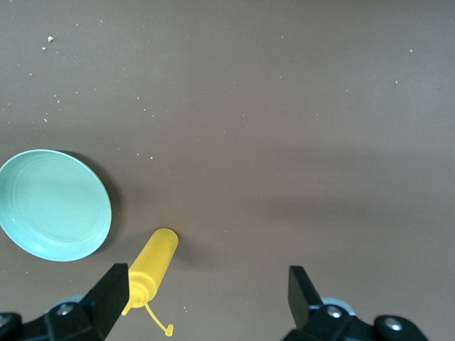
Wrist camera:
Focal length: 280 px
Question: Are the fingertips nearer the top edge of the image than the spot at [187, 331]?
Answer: Yes.

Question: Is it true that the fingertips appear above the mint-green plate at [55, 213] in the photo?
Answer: No.

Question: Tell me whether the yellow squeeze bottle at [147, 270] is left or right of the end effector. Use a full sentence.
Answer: To grasp the yellow squeeze bottle at [147, 270], the jaws have to slide left.

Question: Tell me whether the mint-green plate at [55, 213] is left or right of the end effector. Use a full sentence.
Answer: To grasp the mint-green plate at [55, 213], the jaws have to slide left.

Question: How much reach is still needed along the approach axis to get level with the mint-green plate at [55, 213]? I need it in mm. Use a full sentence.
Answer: Along the tool axis, the mint-green plate at [55, 213] sits beyond the tool tip by 312 mm.

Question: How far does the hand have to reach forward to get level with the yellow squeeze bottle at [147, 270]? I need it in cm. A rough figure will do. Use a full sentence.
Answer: The along-axis distance from the fingertips to the yellow squeeze bottle at [147, 270] works out to 19 cm.

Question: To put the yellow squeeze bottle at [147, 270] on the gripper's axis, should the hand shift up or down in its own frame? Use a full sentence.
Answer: In the tool frame, the vertical direction toward the yellow squeeze bottle at [147, 270] is down.

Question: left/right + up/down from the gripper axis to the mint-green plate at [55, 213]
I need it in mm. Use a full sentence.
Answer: To center the mint-green plate at [55, 213] on the tool axis, the gripper moves 290 mm to the left and 49 mm down.

